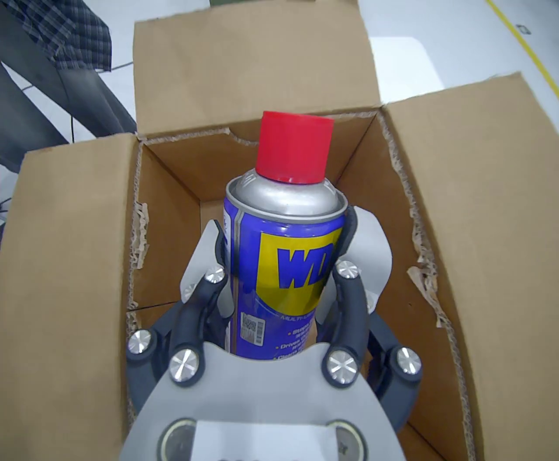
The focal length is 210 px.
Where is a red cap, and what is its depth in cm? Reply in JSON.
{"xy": [294, 146], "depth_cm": 8.6}
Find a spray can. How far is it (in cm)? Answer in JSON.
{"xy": [284, 215], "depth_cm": 8.5}
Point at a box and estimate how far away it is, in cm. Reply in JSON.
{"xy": [457, 172], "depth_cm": 14.9}
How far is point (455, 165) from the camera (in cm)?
15.1
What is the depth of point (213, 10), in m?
0.192
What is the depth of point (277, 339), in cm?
11.5
